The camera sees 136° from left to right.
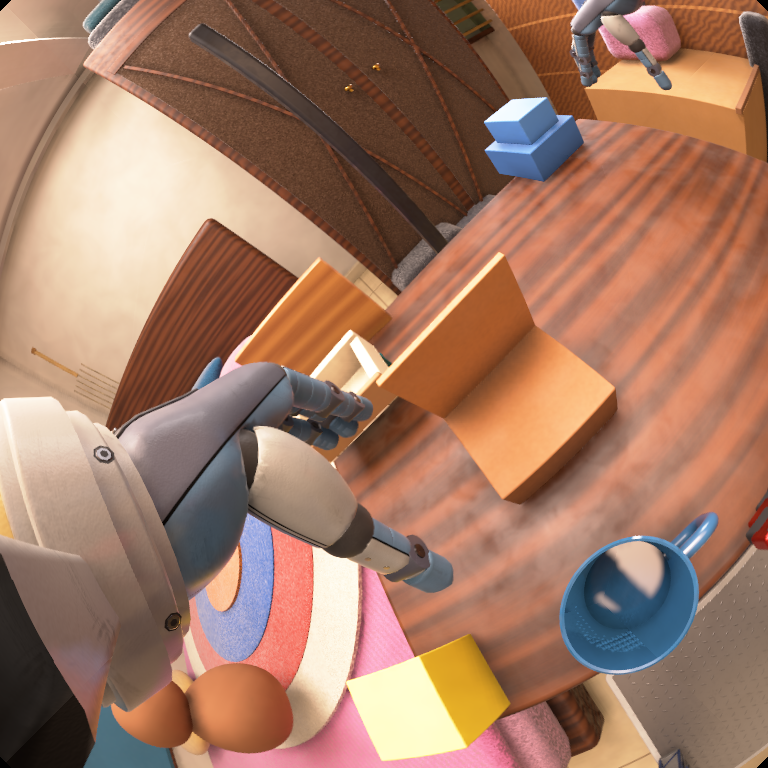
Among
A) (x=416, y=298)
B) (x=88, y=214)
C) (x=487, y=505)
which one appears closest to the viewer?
(x=487, y=505)

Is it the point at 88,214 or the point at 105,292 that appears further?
the point at 105,292

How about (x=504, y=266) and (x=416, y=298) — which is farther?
(x=416, y=298)

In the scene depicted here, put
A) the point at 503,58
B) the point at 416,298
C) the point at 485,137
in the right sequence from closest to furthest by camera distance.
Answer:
1. the point at 416,298
2. the point at 485,137
3. the point at 503,58

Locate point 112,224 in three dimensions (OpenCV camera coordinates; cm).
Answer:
(-183.1, -107.6, 143.6)

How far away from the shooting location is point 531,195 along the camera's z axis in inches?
16.66

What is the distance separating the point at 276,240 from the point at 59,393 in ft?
7.80

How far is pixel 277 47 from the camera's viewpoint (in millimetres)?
698

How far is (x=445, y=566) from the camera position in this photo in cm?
10.7

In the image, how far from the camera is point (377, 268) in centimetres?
149.0

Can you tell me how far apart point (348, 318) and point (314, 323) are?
5.4cm

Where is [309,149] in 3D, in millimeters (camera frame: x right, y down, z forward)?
(-299, -940, 1032)

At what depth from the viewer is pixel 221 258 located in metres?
1.44

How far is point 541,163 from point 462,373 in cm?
40.9

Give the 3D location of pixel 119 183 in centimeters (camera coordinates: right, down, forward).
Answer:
(-172.5, -130.8, 130.3)

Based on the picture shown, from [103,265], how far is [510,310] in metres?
2.58

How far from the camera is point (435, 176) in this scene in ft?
4.20

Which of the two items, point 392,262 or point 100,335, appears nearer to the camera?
point 392,262

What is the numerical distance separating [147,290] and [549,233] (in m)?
2.46

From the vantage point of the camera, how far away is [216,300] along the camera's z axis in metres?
1.56

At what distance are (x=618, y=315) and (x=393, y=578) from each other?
32.8 cm

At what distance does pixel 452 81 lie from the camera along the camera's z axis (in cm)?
98.7

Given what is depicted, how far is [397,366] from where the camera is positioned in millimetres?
226
